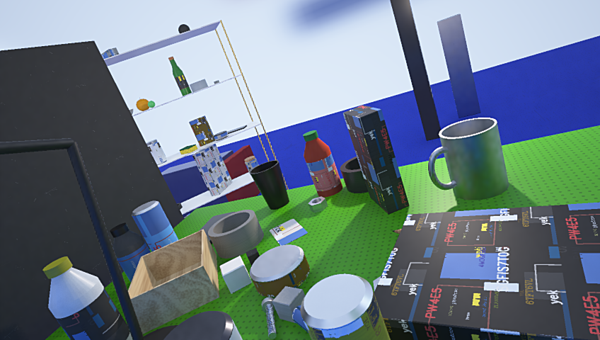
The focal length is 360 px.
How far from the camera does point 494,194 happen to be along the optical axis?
0.539 meters

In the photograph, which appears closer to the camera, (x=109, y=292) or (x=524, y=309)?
(x=524, y=309)

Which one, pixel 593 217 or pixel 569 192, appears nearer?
pixel 593 217

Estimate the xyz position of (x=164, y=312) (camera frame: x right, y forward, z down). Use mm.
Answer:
(-202, 533, 213)

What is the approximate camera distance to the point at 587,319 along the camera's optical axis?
24.4 cm

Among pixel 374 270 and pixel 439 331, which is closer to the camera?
pixel 439 331

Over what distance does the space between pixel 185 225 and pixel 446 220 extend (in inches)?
27.30

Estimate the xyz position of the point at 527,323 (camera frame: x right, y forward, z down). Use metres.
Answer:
(0.164, 0.257, 0.110)

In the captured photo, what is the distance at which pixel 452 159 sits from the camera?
0.547 meters

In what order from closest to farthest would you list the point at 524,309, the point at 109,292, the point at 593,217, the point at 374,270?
the point at 524,309, the point at 593,217, the point at 374,270, the point at 109,292

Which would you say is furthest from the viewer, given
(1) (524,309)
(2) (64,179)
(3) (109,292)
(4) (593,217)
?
(2) (64,179)

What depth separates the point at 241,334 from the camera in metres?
0.453

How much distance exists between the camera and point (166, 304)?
53.2 centimetres

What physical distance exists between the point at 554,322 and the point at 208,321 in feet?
0.845

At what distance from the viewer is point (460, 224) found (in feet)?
1.299

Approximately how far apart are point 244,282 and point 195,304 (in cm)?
7.9

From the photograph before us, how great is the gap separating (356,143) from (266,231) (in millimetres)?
252

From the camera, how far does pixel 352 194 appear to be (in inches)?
28.76

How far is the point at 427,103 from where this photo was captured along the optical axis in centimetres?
260.6

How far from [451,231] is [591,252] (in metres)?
0.120

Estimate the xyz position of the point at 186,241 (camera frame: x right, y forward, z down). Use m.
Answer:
(-0.213, 0.669, 0.133)

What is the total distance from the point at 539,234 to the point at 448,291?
0.361ft

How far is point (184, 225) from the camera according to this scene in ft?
3.021
